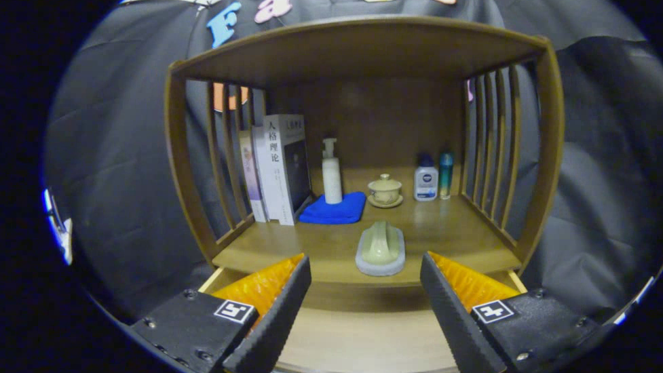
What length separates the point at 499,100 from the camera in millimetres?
279

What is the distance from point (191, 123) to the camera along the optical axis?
1038 millimetres

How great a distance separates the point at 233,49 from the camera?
0.724ft

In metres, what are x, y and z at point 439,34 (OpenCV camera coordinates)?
(0.126, -0.221, 0.184)

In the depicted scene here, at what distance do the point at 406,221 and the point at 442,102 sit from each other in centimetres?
37.3

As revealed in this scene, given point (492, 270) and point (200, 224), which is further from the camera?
point (200, 224)

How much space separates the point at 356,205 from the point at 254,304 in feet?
1.525

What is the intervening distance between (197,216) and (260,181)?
181 millimetres

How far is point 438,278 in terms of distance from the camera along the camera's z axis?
0.337 ft

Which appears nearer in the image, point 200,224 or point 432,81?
point 200,224

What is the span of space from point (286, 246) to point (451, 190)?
0.470 m

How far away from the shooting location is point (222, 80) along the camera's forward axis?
0.366 metres

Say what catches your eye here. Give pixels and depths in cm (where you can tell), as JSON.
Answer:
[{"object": "teal bottle", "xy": [446, 175], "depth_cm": 52.4}, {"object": "wooden drawer", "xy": [364, 342]}, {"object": "saucer", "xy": [385, 203], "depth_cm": 51.8}, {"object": "countertop stand upright books", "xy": [279, 165], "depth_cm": 45.2}, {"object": "white pump bottle", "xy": [331, 172], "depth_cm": 56.3}, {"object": "folded blue cloth", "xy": [336, 210], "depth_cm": 51.8}]

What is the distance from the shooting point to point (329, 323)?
0.320 metres

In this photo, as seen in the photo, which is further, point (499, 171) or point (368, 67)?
point (368, 67)

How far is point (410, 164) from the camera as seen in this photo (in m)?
0.562

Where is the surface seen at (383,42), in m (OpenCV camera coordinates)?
(0.062, -0.232, 0.236)

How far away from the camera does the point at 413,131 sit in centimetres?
53.3
